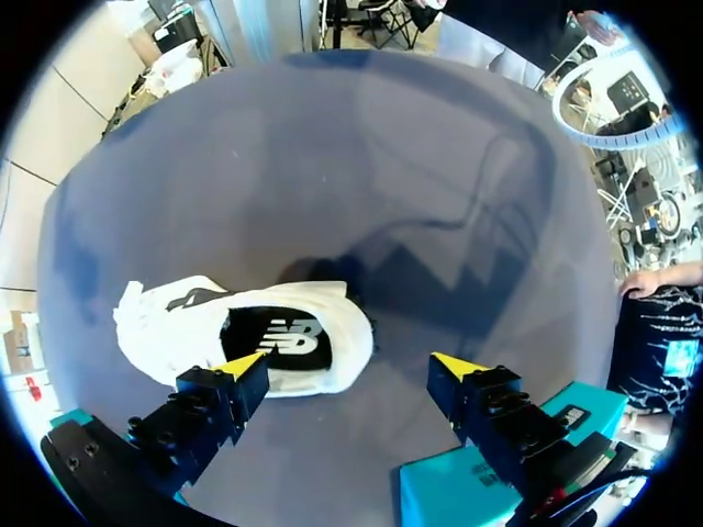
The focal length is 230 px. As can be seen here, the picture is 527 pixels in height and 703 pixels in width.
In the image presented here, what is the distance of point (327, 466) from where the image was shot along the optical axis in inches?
8.25

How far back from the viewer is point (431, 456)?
217mm

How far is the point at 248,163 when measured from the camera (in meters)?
0.238

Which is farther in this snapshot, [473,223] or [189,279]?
[473,223]

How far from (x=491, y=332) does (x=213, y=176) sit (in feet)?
1.273

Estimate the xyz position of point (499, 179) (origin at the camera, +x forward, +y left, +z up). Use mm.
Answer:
(257, -207, 124)

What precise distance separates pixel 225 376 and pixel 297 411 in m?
0.183

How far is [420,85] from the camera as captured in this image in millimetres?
266

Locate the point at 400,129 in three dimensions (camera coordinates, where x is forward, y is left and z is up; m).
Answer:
(0.253, -0.064, 0.178)

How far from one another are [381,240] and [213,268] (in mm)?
185

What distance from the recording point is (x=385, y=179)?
0.802 ft

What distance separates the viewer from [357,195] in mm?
241

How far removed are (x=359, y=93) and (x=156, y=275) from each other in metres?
0.362

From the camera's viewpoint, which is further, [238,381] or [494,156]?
[494,156]

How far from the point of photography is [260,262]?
228 millimetres

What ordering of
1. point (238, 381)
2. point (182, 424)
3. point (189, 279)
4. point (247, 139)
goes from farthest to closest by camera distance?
point (247, 139) → point (189, 279) → point (238, 381) → point (182, 424)

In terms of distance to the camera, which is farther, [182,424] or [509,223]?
[509,223]

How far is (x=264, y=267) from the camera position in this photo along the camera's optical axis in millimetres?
228

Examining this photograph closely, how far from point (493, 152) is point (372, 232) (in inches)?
9.09

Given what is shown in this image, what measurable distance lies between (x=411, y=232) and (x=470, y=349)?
0.501 feet

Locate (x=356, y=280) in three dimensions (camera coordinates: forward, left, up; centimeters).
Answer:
(23.2, -0.7, -1.2)

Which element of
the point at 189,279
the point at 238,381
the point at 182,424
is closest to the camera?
the point at 182,424

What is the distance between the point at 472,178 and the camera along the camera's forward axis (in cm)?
25.3
